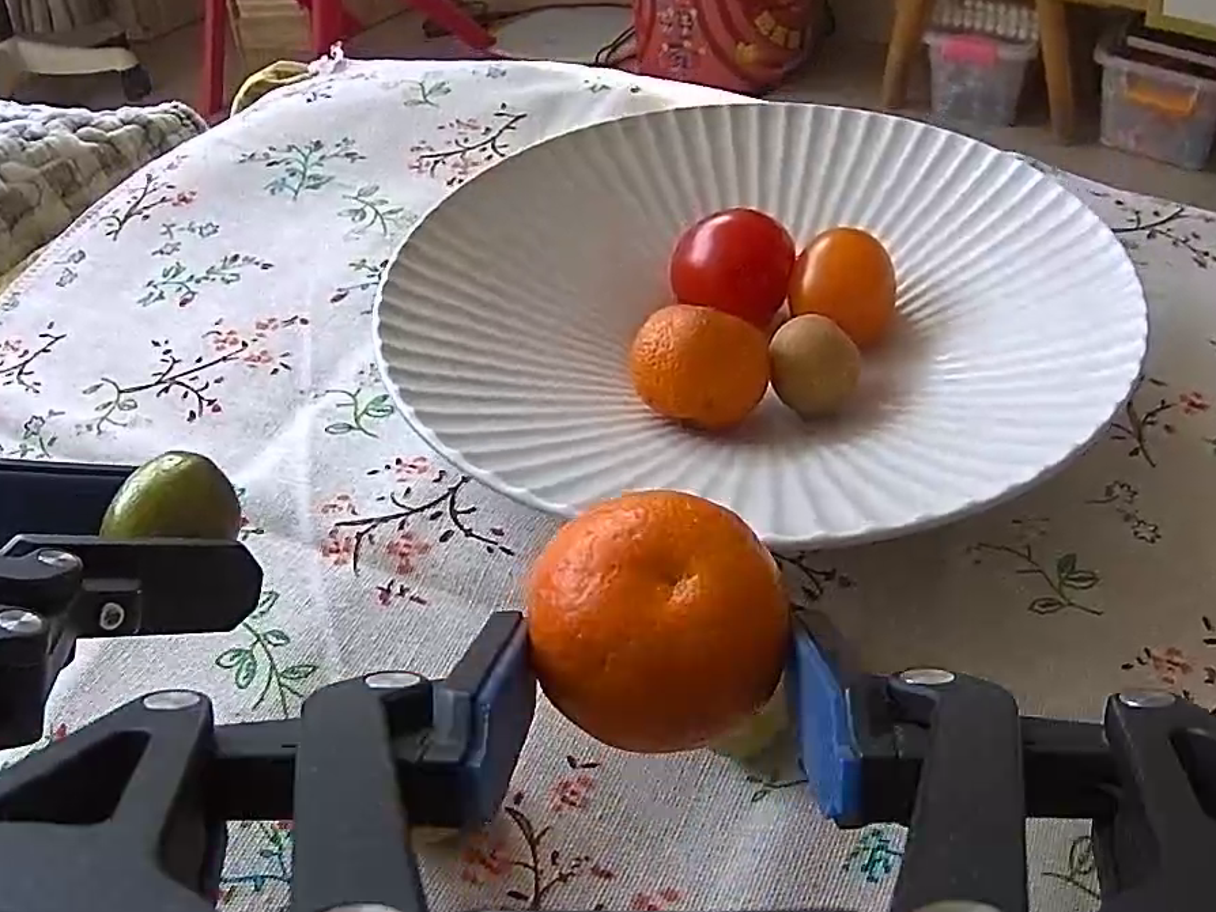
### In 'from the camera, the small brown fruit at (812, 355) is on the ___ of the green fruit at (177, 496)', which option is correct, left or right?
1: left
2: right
2

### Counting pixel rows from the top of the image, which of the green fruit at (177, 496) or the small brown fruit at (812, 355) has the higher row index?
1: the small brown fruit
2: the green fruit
2

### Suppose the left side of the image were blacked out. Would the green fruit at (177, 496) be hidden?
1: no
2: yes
2

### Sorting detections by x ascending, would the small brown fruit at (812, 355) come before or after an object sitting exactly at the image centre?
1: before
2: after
2

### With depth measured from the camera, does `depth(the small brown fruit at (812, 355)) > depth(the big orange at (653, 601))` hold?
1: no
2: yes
2

